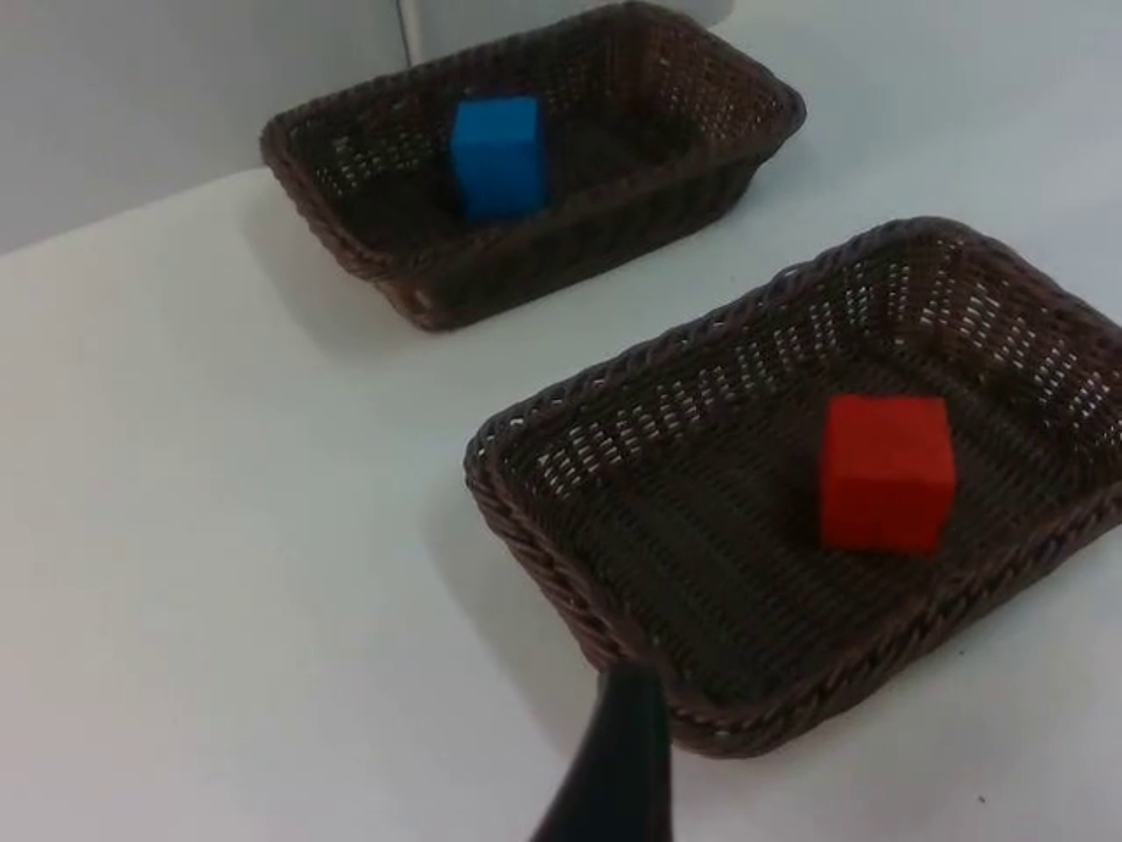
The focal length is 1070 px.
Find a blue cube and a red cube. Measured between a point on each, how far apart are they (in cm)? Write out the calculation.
Blue cube: pixel (500, 162), depth ≈ 62.8 cm
Red cube: pixel (886, 446), depth ≈ 45.5 cm
Difference in the image plane ≈ 23.9 cm
Depth difference = 62.8 - 45.5 = 17.3 cm
Straight-line distance = √(difference in the image plane² + depth difference²) = √(23.9² + 17.3²) = 29.5 cm
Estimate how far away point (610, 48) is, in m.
0.728
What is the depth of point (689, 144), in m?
0.703
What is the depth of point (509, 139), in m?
0.620
